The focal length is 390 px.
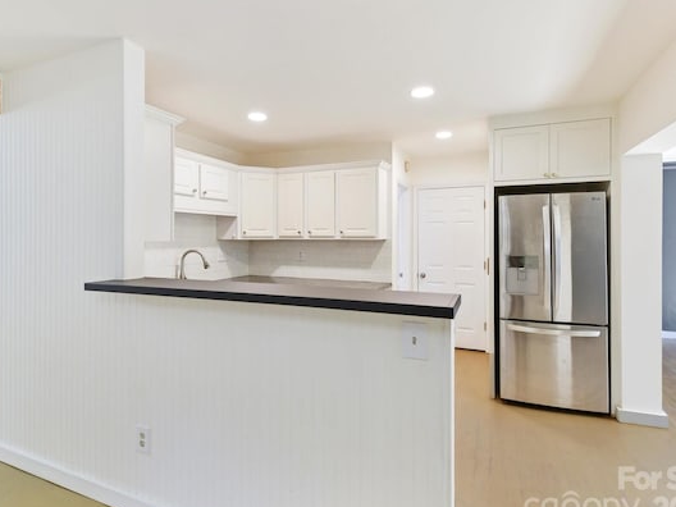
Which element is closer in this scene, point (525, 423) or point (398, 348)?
point (398, 348)

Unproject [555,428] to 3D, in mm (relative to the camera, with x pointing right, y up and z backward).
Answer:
(1614, -1292, -2952)

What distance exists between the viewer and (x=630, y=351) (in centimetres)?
301

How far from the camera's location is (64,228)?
7.15 ft

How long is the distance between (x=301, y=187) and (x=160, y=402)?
109 inches

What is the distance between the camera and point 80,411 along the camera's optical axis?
85.3 inches

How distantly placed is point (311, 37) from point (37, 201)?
6.04 feet

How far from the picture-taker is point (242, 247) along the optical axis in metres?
4.78

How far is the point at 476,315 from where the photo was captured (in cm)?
485

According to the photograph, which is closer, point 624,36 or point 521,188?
point 624,36

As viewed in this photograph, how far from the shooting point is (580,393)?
317 centimetres

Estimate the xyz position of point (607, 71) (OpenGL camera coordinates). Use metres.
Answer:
(1.70, 1.16, -2.39)

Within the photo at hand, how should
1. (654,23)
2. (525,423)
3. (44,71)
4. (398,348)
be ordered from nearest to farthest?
(398,348)
(654,23)
(44,71)
(525,423)

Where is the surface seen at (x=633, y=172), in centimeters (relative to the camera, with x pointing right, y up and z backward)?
(223, 62, -290)

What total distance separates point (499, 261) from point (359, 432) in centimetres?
234

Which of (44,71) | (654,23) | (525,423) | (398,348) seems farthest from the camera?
(525,423)

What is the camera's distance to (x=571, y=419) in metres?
3.10

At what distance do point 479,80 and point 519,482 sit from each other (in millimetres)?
2471

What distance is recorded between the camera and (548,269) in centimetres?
320

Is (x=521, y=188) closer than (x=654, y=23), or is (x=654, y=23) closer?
(x=654, y=23)

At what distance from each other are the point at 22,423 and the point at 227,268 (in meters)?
2.37

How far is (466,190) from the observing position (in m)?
4.80

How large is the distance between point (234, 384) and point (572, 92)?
9.72ft
